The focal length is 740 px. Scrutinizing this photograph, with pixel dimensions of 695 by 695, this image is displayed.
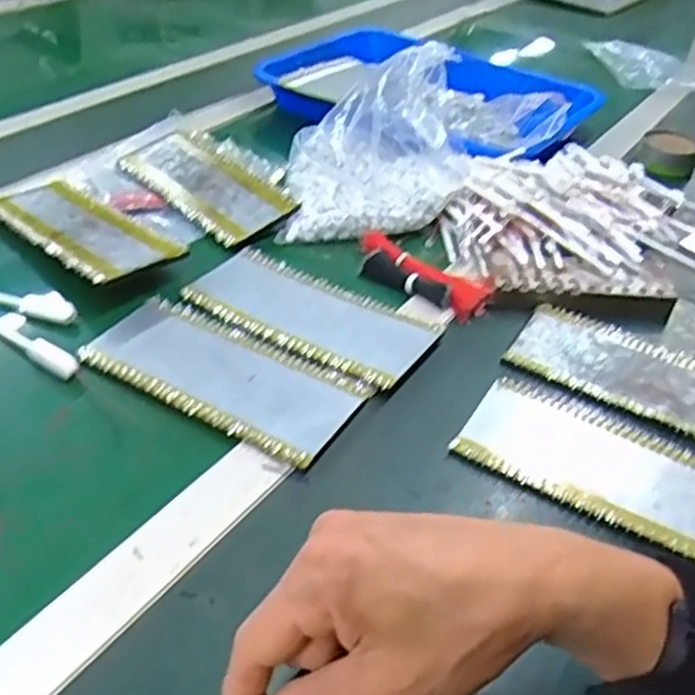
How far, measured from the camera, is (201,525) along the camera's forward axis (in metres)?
0.43

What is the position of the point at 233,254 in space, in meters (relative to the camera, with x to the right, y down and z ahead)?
(-0.100, -0.082, 0.650)

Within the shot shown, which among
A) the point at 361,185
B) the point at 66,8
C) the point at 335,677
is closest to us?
the point at 335,677

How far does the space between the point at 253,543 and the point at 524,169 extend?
0.46 metres

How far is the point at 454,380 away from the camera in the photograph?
21.45 inches

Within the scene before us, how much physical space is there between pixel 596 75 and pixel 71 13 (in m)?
0.85

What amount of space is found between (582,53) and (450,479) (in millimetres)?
896

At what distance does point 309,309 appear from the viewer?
59.3cm

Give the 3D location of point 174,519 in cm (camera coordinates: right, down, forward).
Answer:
(-10.1, 10.0, 43.3)

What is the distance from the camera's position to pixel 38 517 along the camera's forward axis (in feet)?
1.40

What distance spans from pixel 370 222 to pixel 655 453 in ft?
1.05

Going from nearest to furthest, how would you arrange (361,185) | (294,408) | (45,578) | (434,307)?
(45,578) < (294,408) < (434,307) < (361,185)

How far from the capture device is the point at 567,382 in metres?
0.54

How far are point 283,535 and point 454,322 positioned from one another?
0.808 feet

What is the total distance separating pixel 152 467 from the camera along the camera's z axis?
45.9cm

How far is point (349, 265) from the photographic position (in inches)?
25.71

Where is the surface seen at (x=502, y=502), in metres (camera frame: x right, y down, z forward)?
(0.095, 0.095, 0.456)

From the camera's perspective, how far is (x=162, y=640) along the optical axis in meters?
0.38

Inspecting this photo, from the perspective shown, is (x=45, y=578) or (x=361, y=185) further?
(x=361, y=185)

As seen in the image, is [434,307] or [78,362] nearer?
[78,362]

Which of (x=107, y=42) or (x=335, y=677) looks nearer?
(x=335, y=677)

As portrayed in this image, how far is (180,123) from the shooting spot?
838mm

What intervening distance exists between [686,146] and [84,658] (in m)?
0.76
